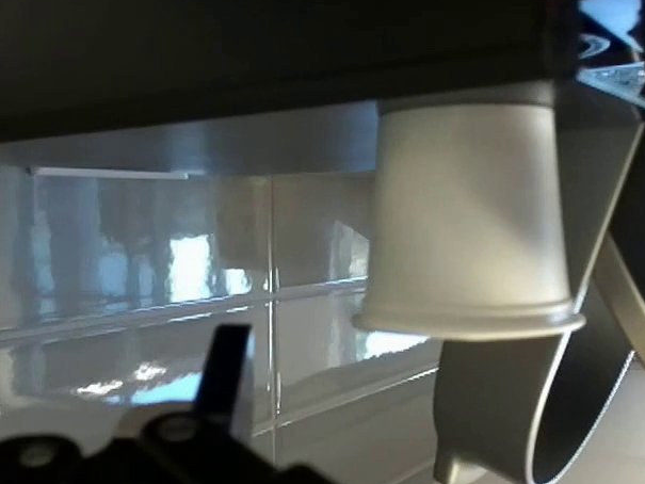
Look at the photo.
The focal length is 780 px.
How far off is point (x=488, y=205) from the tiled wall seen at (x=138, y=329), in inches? 15.8 inches.
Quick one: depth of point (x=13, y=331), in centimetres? 44.1 centimetres.
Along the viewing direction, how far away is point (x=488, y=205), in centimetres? 15.6 centimetres.
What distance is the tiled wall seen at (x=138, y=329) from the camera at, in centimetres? 52.0 centimetres.
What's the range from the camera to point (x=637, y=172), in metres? 0.203 metres.
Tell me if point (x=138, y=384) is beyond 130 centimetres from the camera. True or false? False.
